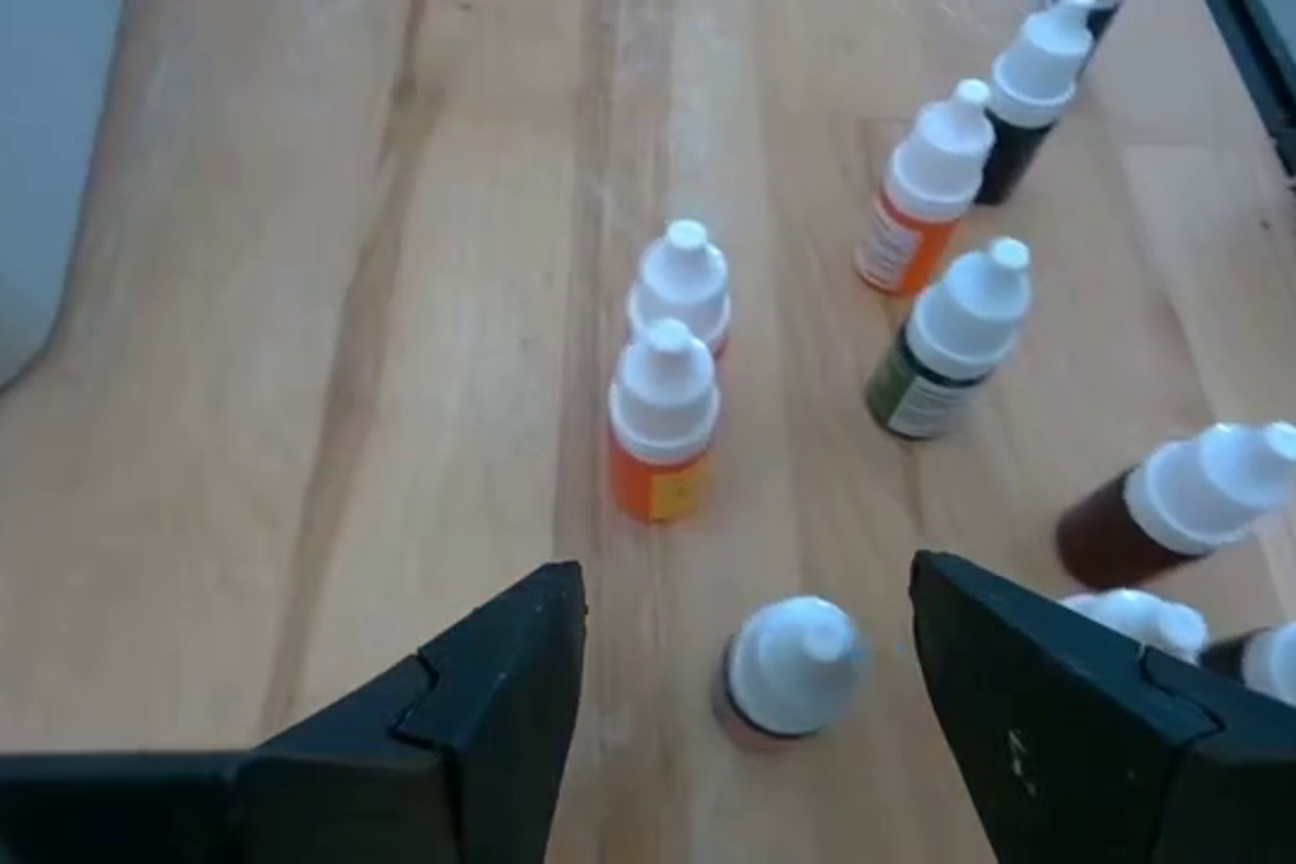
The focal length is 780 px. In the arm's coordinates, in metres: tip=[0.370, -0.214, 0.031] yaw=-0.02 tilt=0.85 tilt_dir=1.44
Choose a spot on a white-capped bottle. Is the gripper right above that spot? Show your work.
White-capped bottle: at (790, 666)
Where the gripper would land: (702, 643)
Offset right in the picture ≈ 0.005 m
Offset up in the picture ≈ -0.013 m
Picture right, in the arm's axes = (cos(yaw), sin(yaw)) = (cos(-0.02), sin(-0.02)) = (1.000, -0.020)
Picture up, in the arm's axes = (-sin(yaw), cos(yaw)) = (0.020, 1.000)
Move = offset right × picture right + offset up × picture up = 0.005 × (1.000, -0.020) + (-0.013) × (0.020, 1.000) = (0.005, -0.013) m
Goal = tip + move = (0.370, -0.214) + (0.005, -0.013) = (0.375, -0.227) m
Distance to move = √(0.005² + (-0.013)²) = 0.014 m
Lined up (within 0.02 m)? 0.014 < 0.02, so yes
